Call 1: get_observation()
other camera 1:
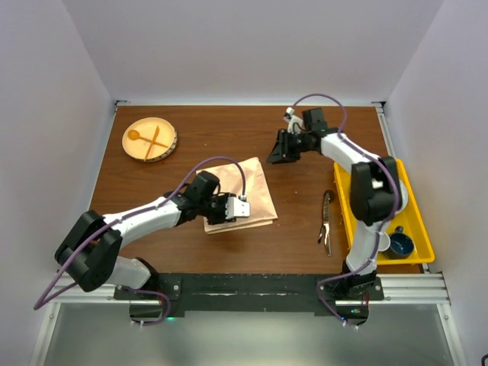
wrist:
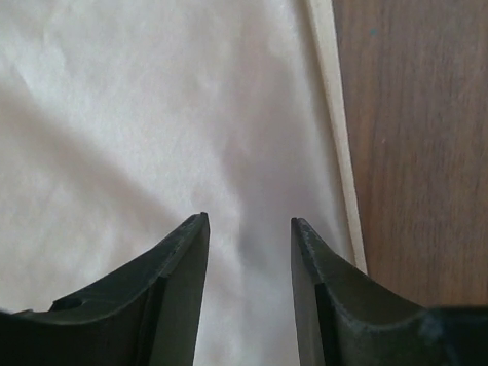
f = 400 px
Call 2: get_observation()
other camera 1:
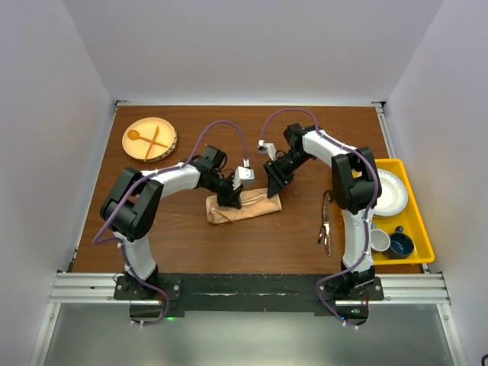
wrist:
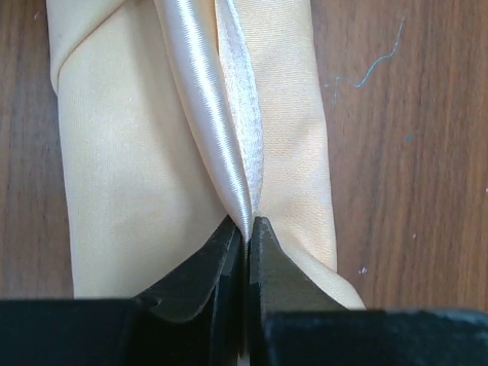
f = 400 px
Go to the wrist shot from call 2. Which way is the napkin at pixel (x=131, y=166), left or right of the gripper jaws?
left
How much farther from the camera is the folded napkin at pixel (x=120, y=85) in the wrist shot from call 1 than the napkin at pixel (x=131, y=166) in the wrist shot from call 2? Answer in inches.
2.2
